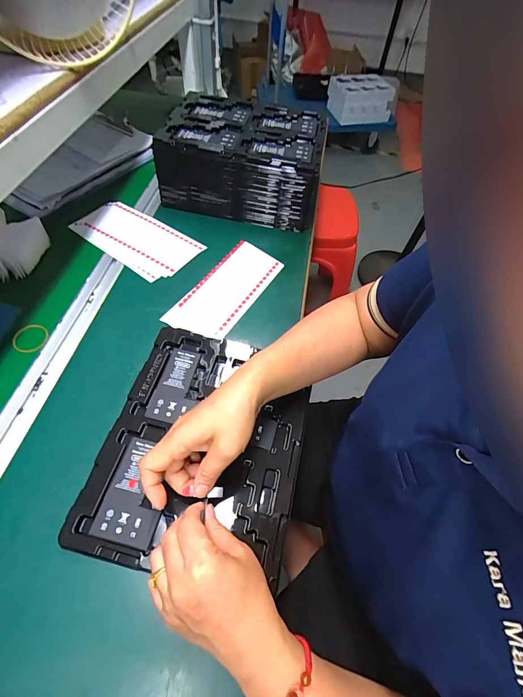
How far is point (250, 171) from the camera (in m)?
0.586
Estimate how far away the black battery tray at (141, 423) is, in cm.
40.3
